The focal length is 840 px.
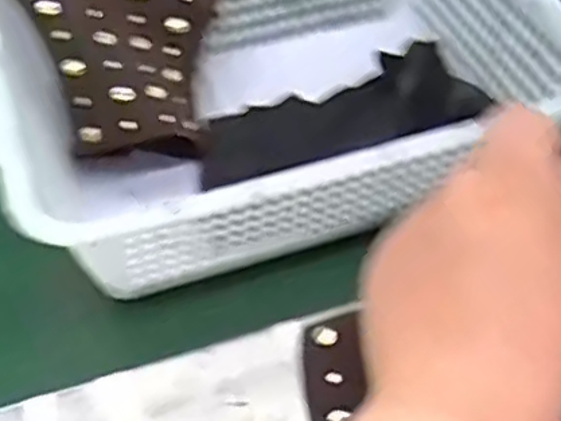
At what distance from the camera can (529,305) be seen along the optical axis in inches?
9.93

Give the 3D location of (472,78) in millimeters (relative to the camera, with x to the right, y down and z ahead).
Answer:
(152, -104, 661)

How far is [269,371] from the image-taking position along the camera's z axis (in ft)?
1.588

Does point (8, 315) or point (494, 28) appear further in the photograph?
point (494, 28)

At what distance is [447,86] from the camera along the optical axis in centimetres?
64.8

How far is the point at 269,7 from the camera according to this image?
71.2 centimetres

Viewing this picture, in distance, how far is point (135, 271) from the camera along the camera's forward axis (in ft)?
1.722

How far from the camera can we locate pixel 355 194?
0.532 metres

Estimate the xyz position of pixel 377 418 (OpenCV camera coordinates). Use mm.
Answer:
(29, 63, 255)

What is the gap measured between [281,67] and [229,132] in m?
0.076

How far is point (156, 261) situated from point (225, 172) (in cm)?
13.0

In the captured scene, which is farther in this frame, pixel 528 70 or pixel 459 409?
pixel 528 70

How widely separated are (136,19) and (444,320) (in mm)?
443

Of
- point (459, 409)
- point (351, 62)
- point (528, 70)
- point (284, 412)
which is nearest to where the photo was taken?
point (459, 409)

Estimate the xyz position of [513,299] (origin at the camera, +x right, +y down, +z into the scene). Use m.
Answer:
(0.070, 0.027, 0.252)

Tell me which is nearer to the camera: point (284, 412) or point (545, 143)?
point (545, 143)

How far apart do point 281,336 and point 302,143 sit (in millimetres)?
188

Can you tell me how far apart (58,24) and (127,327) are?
22.0 cm

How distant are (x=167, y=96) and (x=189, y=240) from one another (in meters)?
0.143

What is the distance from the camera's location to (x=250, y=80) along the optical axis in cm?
68.5

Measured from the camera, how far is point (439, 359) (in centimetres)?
24.8

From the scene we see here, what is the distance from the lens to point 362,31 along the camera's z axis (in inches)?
28.14

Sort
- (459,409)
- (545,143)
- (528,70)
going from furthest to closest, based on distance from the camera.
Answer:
(528,70) → (545,143) → (459,409)
